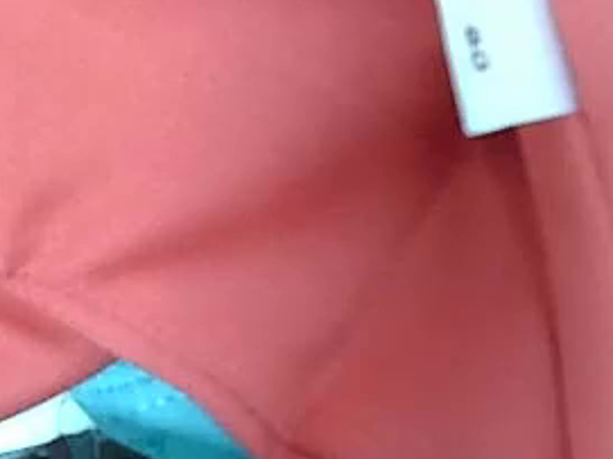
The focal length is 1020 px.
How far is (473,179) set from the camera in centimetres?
12.7

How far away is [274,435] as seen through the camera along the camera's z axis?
12.9cm

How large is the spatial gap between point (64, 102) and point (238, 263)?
29 millimetres

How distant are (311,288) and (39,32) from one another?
0.149 ft

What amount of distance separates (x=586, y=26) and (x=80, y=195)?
58 millimetres

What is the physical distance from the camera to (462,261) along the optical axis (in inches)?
5.00

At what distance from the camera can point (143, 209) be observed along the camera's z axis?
0.396 ft

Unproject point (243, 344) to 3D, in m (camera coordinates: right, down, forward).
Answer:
(-0.008, 0.014, 0.127)

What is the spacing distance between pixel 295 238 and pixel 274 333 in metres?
0.012

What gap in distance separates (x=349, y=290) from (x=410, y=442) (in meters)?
0.020

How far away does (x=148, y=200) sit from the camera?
121mm

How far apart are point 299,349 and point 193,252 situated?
1.8 centimetres

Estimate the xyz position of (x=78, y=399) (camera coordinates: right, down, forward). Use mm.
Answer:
(-34, 25, 149)

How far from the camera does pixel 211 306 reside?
12.5 centimetres

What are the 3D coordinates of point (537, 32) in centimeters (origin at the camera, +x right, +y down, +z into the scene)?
(2.2, -1.9, 10.7)

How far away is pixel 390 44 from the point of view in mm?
123

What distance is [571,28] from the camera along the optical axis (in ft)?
0.356

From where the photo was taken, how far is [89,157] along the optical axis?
12.1 centimetres
